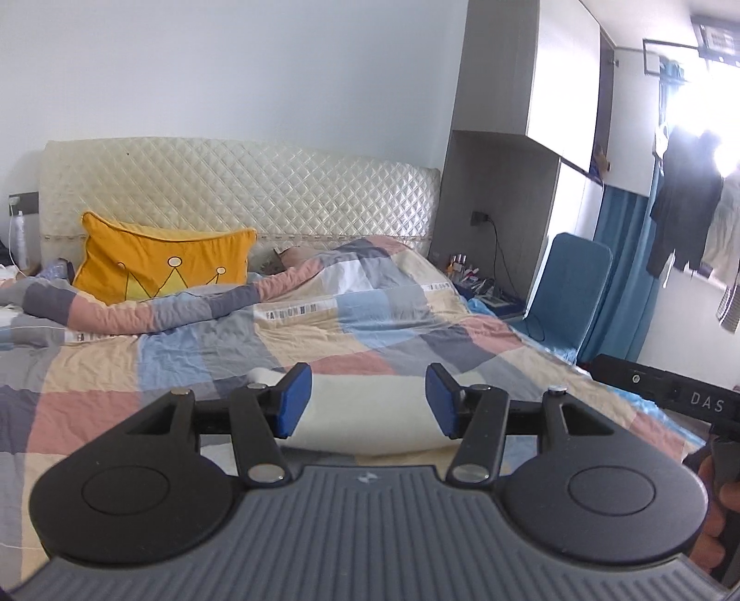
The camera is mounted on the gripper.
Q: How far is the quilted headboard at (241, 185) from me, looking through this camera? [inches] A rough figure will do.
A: Looks like 49 inches.
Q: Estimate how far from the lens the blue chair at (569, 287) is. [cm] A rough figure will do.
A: The blue chair at (569, 287) sits about 147 centimetres away.
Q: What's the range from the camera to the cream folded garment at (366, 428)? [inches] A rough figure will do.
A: Roughly 23 inches.
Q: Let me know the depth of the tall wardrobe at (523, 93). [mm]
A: The camera is 1292 millimetres from the tall wardrobe at (523, 93).
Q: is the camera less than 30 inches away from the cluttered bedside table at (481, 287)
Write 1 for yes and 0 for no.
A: 0
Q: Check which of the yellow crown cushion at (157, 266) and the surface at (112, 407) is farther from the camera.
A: The yellow crown cushion at (157, 266), by depth.
